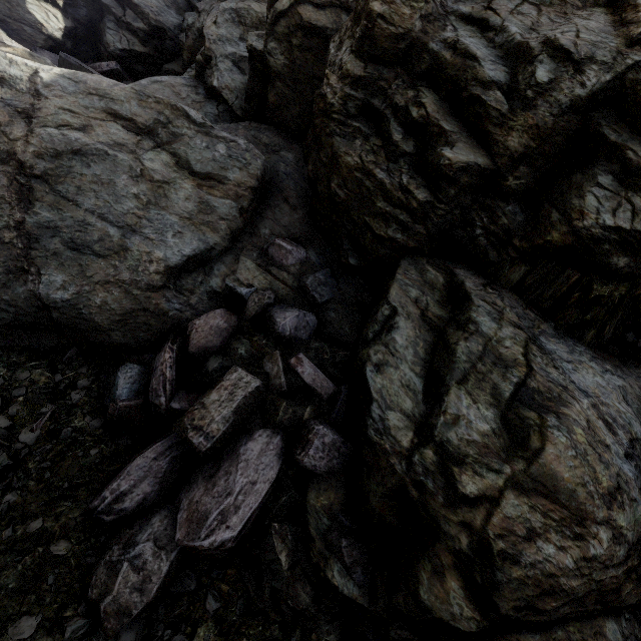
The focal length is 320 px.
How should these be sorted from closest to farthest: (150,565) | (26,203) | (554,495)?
(554,495) → (150,565) → (26,203)

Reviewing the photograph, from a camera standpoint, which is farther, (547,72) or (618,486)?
(547,72)

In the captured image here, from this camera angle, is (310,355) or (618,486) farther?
(310,355)

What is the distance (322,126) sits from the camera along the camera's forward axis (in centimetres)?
454

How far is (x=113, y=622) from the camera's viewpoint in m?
2.82

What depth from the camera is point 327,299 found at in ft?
16.2

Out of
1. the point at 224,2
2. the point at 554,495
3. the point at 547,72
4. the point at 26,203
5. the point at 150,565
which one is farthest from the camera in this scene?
the point at 224,2

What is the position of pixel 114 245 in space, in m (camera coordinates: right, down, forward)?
(-2.82, -1.02, 4.40)

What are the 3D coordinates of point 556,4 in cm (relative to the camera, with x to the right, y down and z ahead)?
(264, -354, 359)

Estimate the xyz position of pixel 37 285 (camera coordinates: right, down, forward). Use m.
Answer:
(-3.64, -0.44, 4.12)

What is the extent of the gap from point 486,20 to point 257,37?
4.89 m

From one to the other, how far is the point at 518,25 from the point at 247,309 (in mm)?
4683

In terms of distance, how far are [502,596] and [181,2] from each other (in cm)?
1671

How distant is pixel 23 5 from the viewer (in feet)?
29.3

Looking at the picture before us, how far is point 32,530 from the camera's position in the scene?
3.13m

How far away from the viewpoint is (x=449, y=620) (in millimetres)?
2473

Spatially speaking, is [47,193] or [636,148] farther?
[47,193]

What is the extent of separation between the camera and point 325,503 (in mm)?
3371

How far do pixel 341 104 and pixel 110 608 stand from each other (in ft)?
19.7

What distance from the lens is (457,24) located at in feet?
12.7

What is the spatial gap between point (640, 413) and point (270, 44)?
25.9 feet

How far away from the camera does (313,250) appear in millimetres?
5359

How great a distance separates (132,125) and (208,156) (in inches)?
41.3
